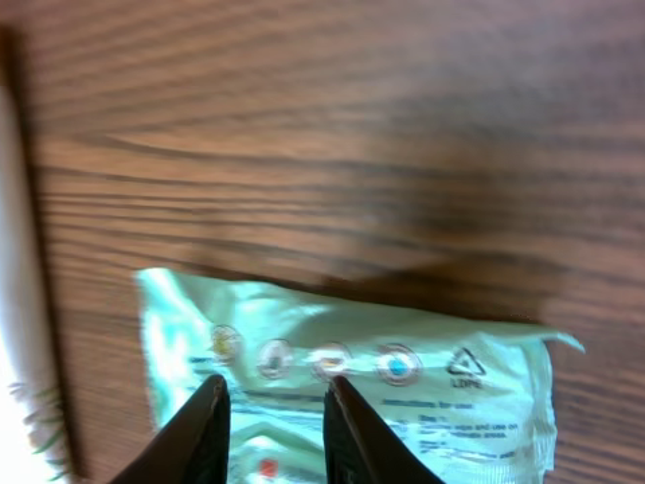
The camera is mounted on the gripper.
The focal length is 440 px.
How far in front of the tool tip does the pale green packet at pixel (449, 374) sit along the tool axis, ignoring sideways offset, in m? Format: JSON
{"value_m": 0.022}

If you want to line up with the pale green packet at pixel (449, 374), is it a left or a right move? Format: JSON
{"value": "right"}

